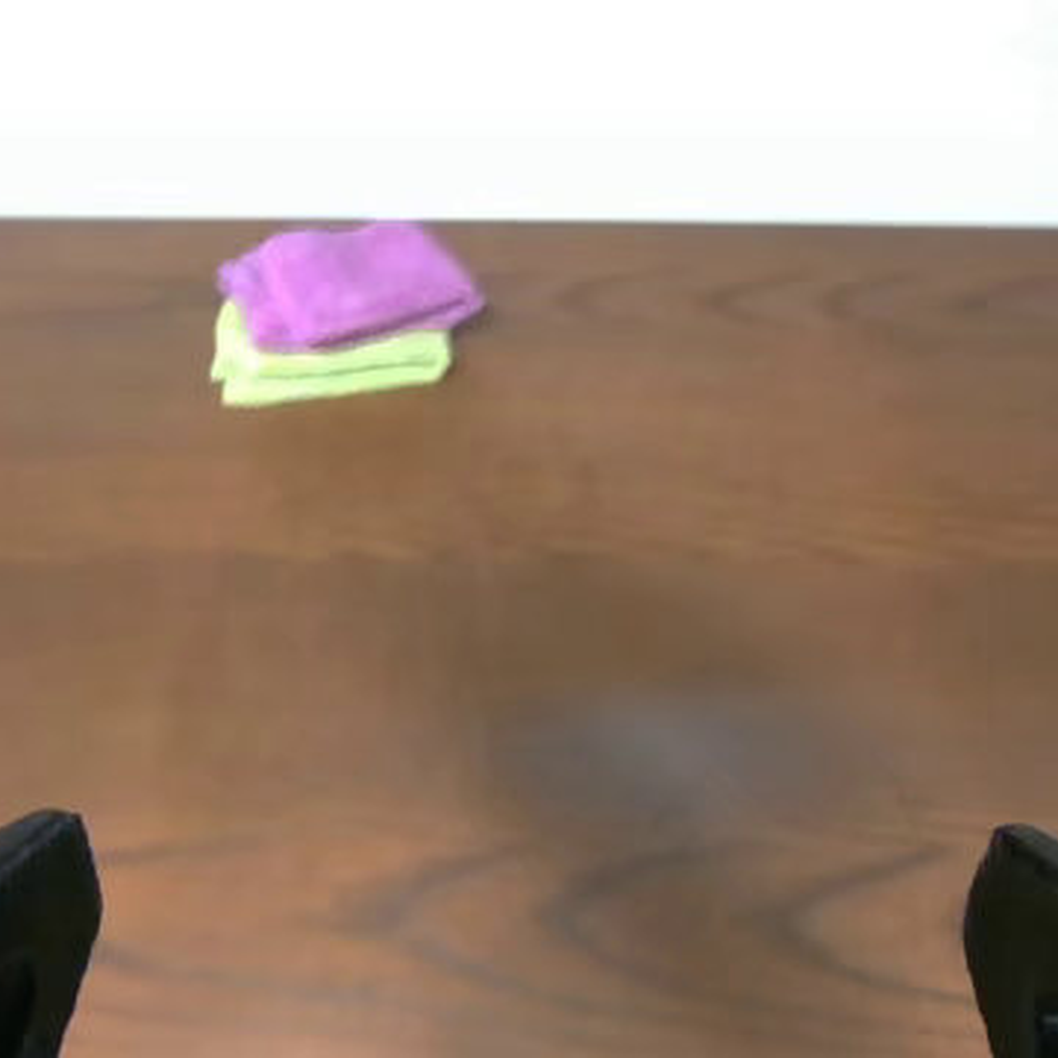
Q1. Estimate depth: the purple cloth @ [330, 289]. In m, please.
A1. approximately 0.650 metres

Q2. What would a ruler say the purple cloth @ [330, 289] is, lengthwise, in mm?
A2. approximately 157 millimetres

